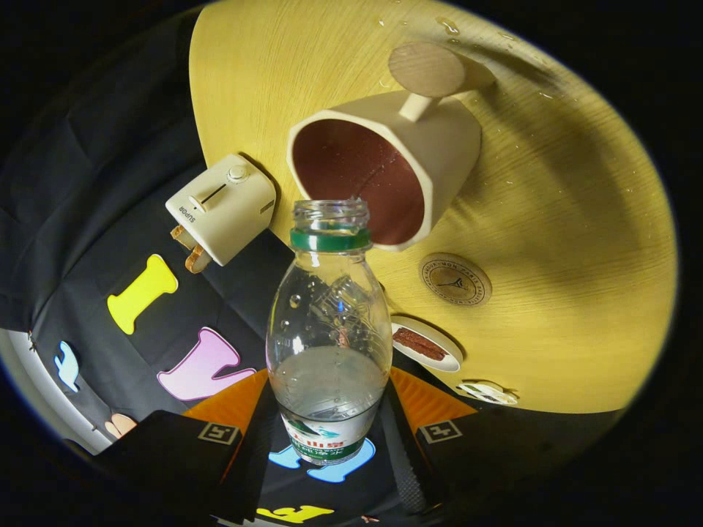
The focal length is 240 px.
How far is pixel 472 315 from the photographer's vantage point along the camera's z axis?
0.941ft

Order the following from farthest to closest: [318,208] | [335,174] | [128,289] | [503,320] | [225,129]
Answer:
[128,289] → [225,129] → [503,320] → [335,174] → [318,208]

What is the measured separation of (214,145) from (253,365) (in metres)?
0.59

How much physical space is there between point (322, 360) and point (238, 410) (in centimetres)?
4.9

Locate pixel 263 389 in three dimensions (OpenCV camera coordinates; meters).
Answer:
(-0.044, 0.073, 0.100)

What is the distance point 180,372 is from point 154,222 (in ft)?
1.86

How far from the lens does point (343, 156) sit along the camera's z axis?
12.1 cm

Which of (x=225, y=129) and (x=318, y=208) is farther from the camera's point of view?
(x=225, y=129)

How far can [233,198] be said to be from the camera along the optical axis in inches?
12.05

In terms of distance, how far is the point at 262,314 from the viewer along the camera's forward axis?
56.7 cm

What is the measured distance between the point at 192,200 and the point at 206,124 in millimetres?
188

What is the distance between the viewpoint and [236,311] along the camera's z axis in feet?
1.82

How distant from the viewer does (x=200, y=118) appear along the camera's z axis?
291mm

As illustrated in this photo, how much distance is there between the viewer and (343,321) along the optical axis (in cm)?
8.7

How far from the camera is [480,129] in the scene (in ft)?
0.36

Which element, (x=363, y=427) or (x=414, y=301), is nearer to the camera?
(x=363, y=427)

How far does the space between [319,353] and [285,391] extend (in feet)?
0.10

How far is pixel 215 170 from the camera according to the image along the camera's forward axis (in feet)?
1.00

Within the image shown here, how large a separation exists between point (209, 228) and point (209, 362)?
0.45m

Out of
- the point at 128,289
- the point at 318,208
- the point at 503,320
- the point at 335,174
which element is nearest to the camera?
the point at 318,208

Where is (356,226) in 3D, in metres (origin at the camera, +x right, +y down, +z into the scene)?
(0.002, -0.015, 0.086)

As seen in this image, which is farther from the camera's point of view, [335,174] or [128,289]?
[128,289]

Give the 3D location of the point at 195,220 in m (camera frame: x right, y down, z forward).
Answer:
(-0.215, -0.072, 0.279)
